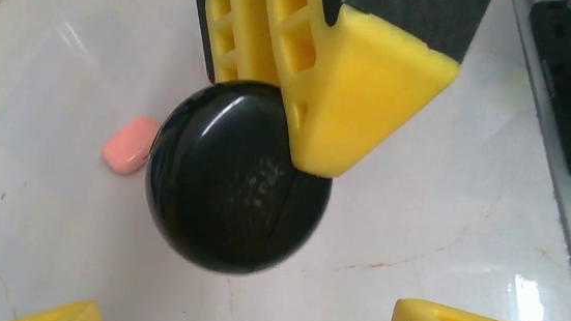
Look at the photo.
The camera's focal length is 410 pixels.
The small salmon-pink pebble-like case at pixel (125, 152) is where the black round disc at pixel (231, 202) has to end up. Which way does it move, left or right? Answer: left
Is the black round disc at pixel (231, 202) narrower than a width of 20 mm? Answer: no
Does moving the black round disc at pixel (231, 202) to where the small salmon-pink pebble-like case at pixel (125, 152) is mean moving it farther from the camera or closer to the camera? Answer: farther
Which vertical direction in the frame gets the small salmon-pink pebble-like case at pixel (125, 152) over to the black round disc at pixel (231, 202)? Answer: down
